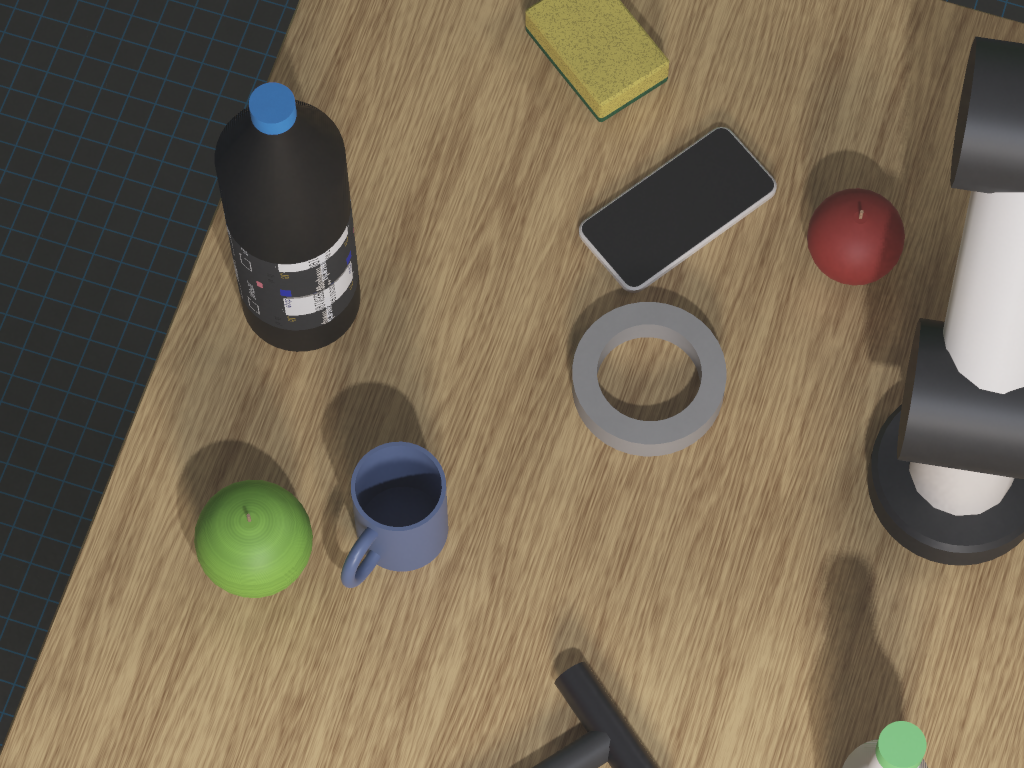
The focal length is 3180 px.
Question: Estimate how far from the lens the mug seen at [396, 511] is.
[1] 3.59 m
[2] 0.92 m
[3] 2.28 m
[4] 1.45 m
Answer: [3] 2.28 m

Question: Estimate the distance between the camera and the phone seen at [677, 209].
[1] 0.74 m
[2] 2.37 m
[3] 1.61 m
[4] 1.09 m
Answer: [2] 2.37 m

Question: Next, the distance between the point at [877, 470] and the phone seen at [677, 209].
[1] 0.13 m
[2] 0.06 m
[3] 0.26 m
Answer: [3] 0.26 m

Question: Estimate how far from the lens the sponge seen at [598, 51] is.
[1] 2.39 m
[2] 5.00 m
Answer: [1] 2.39 m

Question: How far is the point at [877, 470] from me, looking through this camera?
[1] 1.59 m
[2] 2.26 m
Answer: [2] 2.26 m

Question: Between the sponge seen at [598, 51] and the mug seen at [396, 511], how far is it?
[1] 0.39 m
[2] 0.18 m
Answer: [1] 0.39 m

